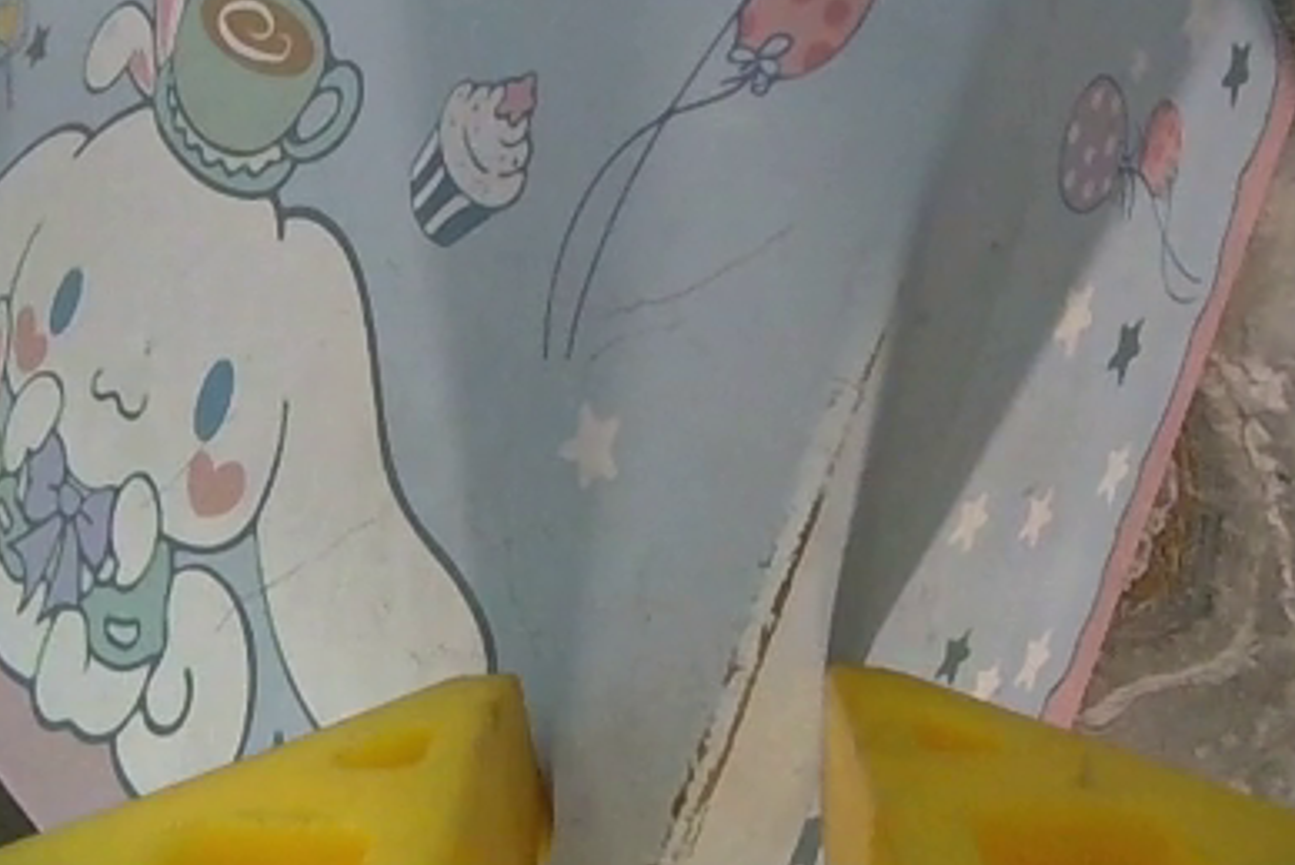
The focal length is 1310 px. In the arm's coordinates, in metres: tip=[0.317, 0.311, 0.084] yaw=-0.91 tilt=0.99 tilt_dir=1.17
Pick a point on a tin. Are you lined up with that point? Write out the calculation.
Tin: pixel (592, 48)
Going straight down, the gripper lands at: (676, 742)
Offset right in the image ≈ 0.001 m
Offset up in the image ≈ 0.051 m
Image right, in the arm's axes = (cos(yaw), sin(yaw)) = (cos(-0.91), sin(-0.91)) = (0.614, -0.790)
Image up, in the arm's axes = (-sin(yaw), cos(yaw)) = (0.790, 0.614)
Move = offset right · image right + offset up · image up = 0.001 · (0.614, -0.790) + 0.051 · (0.790, 0.614) = (0.041, 0.031) m
Target = tip + move = (0.317, 0.311) + (0.041, 0.031) = (0.358, 0.342) m
Length of the move = √(0.041² + 0.031²) = 0.051 m
Lined up (within 0.02 m)? 0.051 ≥ 0.02, so no
